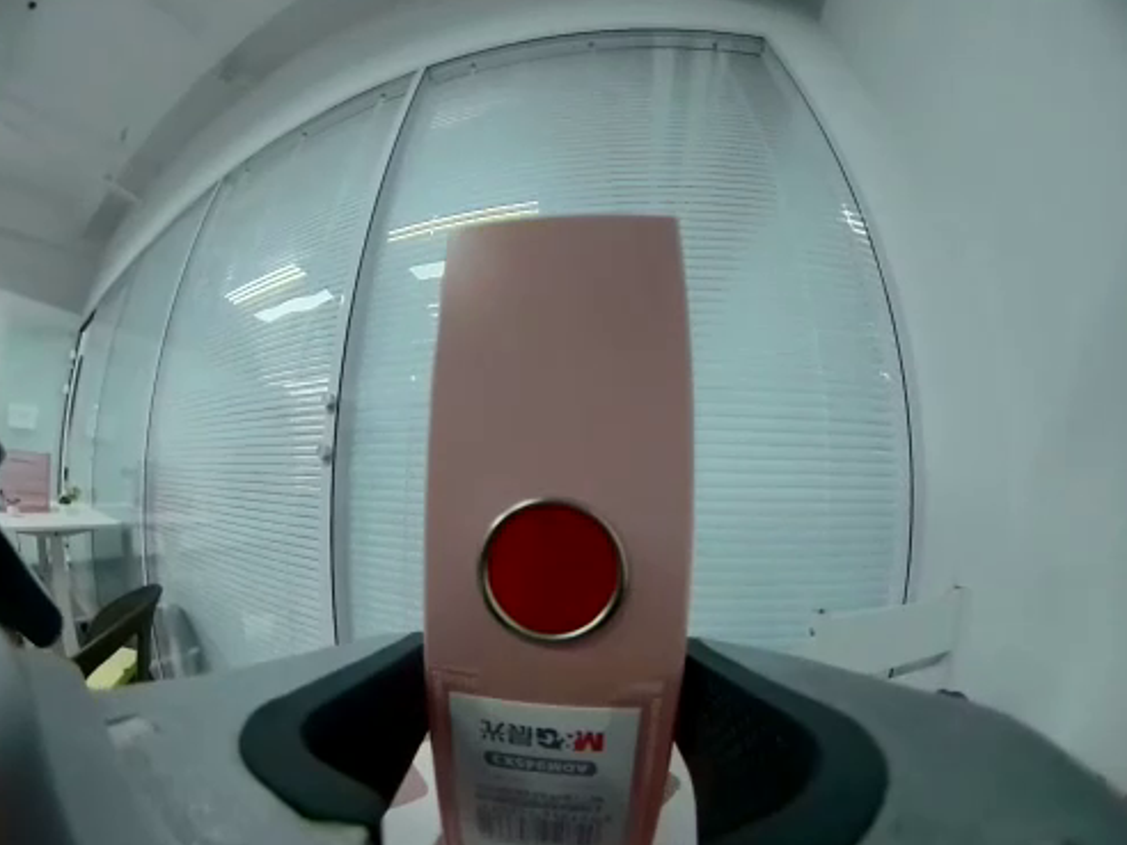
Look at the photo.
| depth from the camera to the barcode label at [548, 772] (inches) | 2.5 |
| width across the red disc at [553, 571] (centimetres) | 2.8 |
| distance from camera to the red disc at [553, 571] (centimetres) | 6.4 |
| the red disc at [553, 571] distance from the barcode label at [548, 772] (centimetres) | 4.9 |
